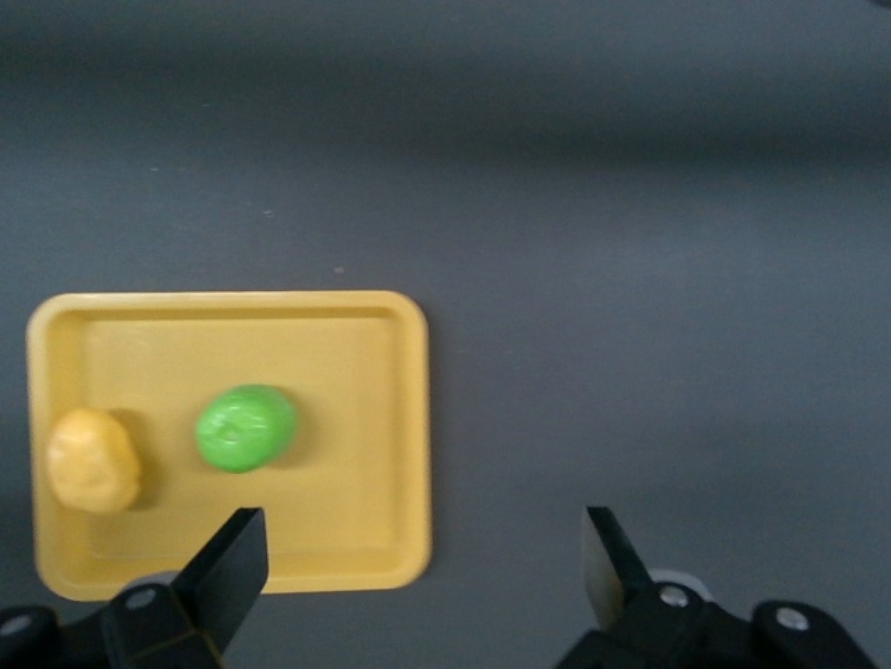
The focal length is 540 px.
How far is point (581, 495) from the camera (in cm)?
51.3
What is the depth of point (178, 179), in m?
0.474
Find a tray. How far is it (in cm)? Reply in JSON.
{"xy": [350, 364], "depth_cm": 49.1}
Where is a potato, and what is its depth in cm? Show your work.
Pixel: (92, 459)
Opposite edges: (93, 409), (93, 513)
Apparent size = 513 - 409 = 104 px
Physical size ≈ 8.5 cm
Depth = focal length * physical size / apparent size = 540 * 8.5 / 104 = 44.1 cm
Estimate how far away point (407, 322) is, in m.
0.467
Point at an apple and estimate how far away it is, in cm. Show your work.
Pixel: (247, 428)
Opposite edges: (228, 390), (265, 464)
Apparent size = sqrt((265 - 228)^2 + (464 - 390)^2) = 83 px
Physical size ≈ 6.9 cm
Depth = focal length * physical size / apparent size = 540 * 6.9 / 83 = 44.9 cm
